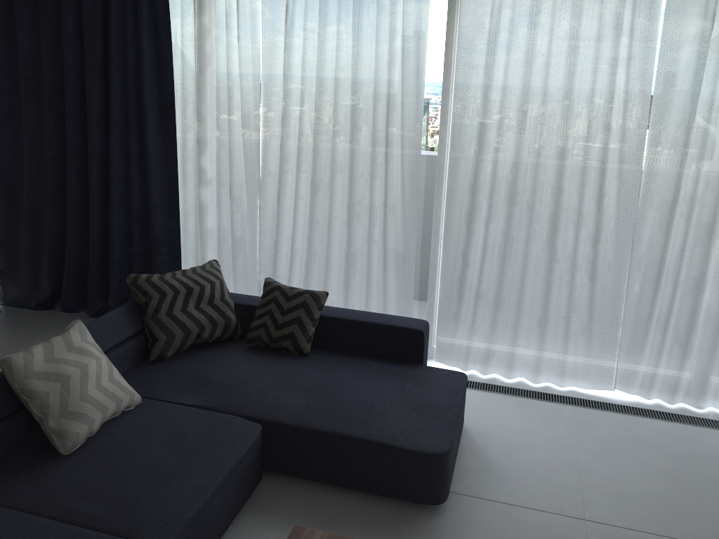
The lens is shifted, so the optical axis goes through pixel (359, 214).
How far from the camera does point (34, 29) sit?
445 cm

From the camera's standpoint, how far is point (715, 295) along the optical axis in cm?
359

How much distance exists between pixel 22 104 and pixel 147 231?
1296mm

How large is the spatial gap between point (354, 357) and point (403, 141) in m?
1.38

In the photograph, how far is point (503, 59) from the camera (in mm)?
3676

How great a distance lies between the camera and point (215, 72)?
165 inches

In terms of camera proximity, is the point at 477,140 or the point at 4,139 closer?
the point at 477,140

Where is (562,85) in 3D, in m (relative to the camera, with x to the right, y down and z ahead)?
(1.17, -0.75, 3.59)

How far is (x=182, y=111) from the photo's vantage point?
4313 mm

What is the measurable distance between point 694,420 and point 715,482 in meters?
0.64

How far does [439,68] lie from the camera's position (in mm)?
3913

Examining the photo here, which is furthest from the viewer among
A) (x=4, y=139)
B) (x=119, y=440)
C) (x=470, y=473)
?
(x=4, y=139)

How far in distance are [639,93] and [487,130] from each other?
33.8 inches

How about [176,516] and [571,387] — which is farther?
[571,387]

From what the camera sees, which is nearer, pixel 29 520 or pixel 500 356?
pixel 29 520

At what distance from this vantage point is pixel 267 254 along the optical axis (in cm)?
438

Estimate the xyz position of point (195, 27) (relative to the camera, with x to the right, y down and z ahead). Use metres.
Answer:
(-1.09, -1.25, 4.14)

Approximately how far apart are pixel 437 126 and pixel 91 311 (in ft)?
9.63

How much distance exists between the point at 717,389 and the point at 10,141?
513 centimetres

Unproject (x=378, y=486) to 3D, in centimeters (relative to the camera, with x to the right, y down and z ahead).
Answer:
(8, 121, 276)

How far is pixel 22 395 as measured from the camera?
2.47 m

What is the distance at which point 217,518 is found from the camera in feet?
7.90

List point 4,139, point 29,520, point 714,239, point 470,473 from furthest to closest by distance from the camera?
point 4,139, point 714,239, point 470,473, point 29,520
